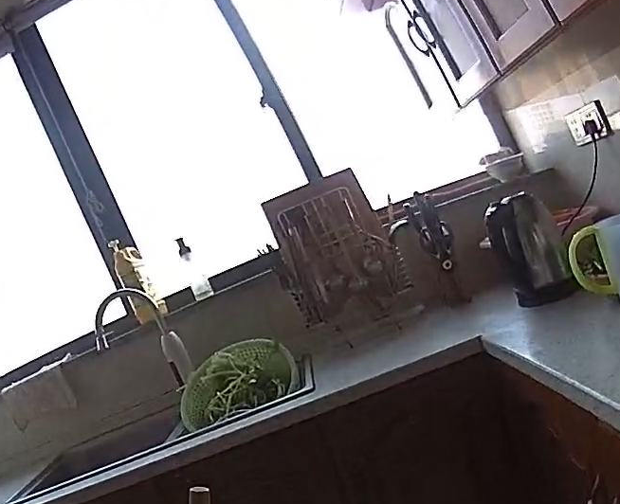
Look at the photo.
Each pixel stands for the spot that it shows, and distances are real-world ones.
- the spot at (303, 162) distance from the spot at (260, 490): 1.08 m
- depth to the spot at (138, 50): 1.87 m
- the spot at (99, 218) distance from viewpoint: 1.83 m
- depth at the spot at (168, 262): 1.74 m
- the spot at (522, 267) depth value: 1.16 m
